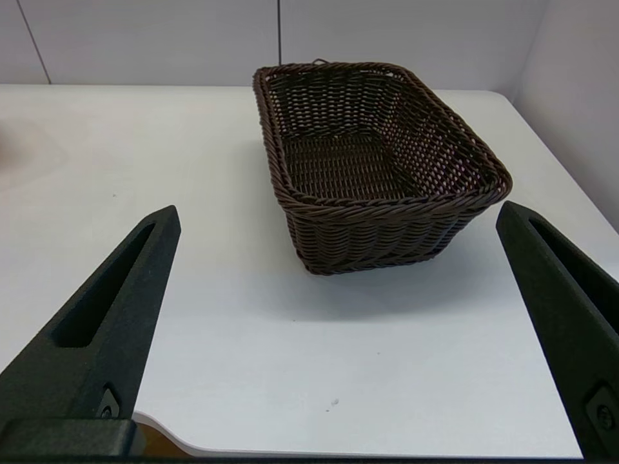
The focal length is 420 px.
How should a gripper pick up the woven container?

Grip it gently by the rim.

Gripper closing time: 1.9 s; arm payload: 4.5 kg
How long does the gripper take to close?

1.9 seconds

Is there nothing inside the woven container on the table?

Yes, it is empty.

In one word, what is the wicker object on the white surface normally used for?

Storage

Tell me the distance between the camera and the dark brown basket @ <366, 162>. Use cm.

55.0

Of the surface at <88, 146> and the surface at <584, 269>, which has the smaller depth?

surface at <584, 269>

